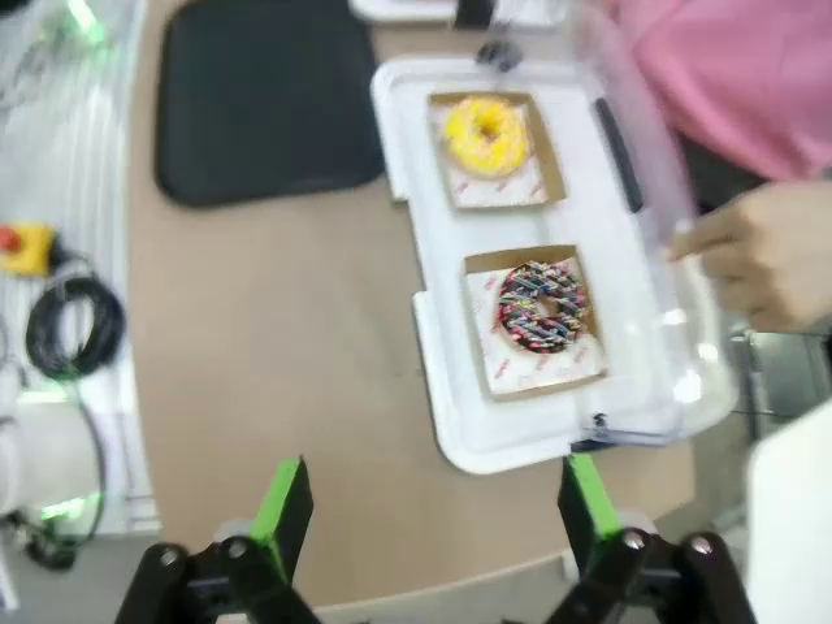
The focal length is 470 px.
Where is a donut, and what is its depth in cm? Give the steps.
Location: (536, 282)
Endpoints: (542, 263), (542, 352)
Span in pixels = 352 − 263 = 89 px
Physical span ≈ 8.1 cm
Distance from the camera = focal length × physical span / span in pixels = 470 × 8.1 / 89 = 42.8 cm
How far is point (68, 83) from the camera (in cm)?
61.4
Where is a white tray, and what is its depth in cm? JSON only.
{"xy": [486, 436], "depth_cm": 40.7}
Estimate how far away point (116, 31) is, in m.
0.633
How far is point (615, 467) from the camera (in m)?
0.411
